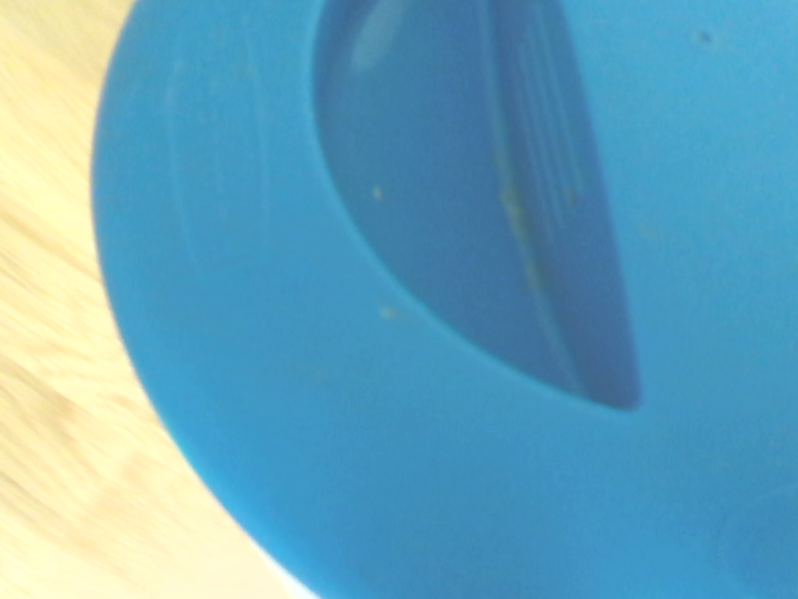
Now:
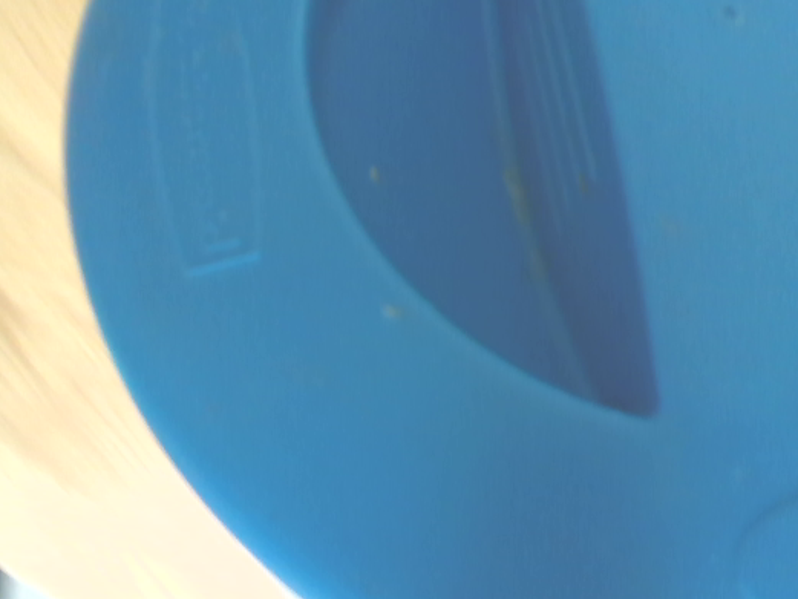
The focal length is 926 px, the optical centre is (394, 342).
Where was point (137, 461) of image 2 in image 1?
[238, 586]
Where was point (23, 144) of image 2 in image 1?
[86, 253]
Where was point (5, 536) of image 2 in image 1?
out of view
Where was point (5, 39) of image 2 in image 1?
[58, 151]
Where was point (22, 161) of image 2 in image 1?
[86, 270]
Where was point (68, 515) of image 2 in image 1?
out of view
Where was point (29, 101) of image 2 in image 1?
[88, 209]
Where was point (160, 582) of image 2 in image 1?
out of view
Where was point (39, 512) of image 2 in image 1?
out of view
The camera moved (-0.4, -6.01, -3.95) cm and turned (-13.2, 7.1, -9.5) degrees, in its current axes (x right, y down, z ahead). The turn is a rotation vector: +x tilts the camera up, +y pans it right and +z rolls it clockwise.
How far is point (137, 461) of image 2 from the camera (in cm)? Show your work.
Match in image 1: (238, 586)
Lens distortion: small
With the camera's turn undone = (238, 586) rotated by (13.2, -7.1, 9.5) degrees = (102, 334)
Disparity in y = 334 − 461 = -127 px
Pixels from centre = 334 − 342 = -8 px
Depth = (focal length × move down − pixels from centre × move ahead) / disparity = (926 × (-6.01) − (-8) × (-3.95)) / (-127) = (-5565.26 − 31.6) / (-127) = -5596.86 / (-127) = 44.1 cm
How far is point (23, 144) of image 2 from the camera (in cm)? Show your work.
Match in image 1: (86, 253)
Lens distortion: small
With the camera's turn undone = (86, 253) rotated by (13.2, -7.1, 9.5) degrees = (-30, -48)
Disparity in y = -48 − 144 = -192 px
Pixels from centre = -48 − 342 = -390 px
Depth = (focal length × move down − pixels from centre × move ahead) / disparity = (926 × (-6.01) − (-390) × (-3.95)) / (-192) = (-5565.26 − 1540.5) / (-192) = -7105.76 / (-192) = 37.0 cm
